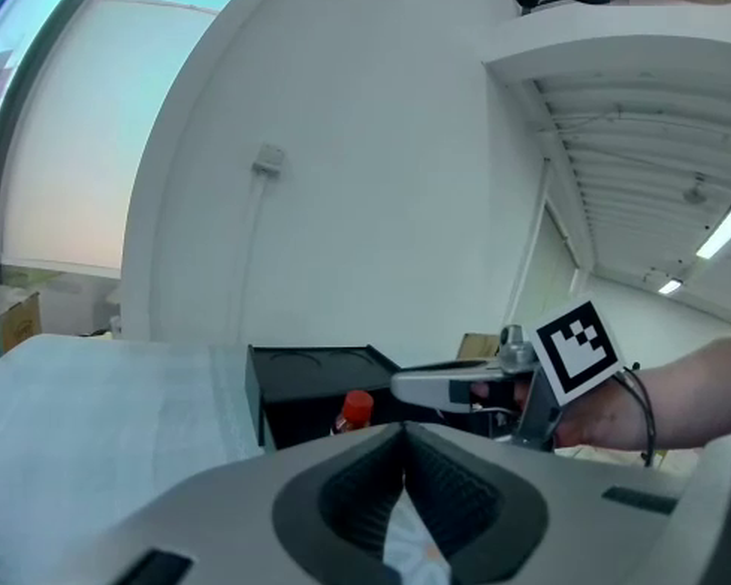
What depth would a depth sensor at the camera report for the spot at pixel (x=404, y=415)? approx. 34.7 cm
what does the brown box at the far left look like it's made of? cardboard
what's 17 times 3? 51
Which one is deeper in the image, the spot at pixel (x=555, y=235) or the spot at pixel (x=284, y=365)? the spot at pixel (x=555, y=235)
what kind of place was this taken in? an indoor room with white walls
What's the range from the camera to the bottle at (x=356, y=410)? approx. 22.1 cm
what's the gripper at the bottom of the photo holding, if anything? it seems to be holding something whitish with a bit of orange on it.
